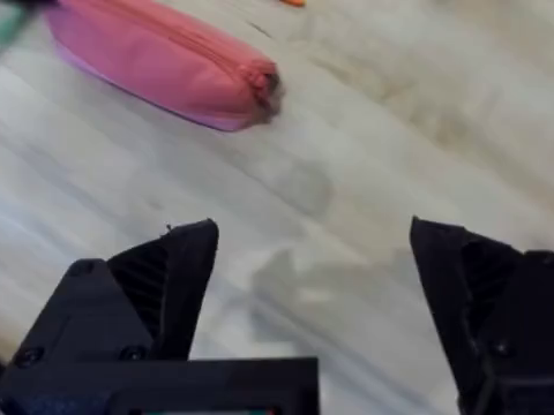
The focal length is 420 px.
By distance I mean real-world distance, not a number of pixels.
### Compute the norm of the vector from the spot at (399,384) to the spot at (538,44).
They're about 38.2 cm apart.

### How far apart, point to point, are the spot at (338,299) and the spot at (1,163)?
~36.3 cm

### Work out how far the spot at (399,384) is from the camera's viewpoint.
Approximately 40.2 cm.

